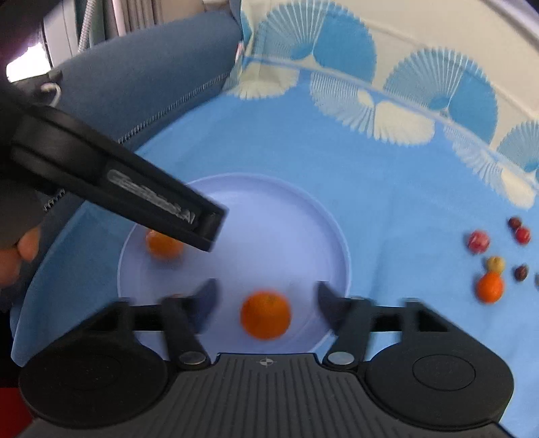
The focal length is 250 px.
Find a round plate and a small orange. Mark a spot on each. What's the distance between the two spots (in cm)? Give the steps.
Round plate: pixel (278, 239), depth: about 24.2 cm
Small orange: pixel (266, 314), depth: about 17.3 cm
Difference across the image: about 5.1 cm
Depth difference = 24.2 - 17.3 = 6.9 cm
Straight-line distance = sqrt(difference across the image^2 + depth difference^2) = sqrt(5.1^2 + 6.9^2) = 8.6 cm
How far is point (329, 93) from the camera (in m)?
0.451
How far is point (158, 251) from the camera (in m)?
0.204
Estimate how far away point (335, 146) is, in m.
0.354
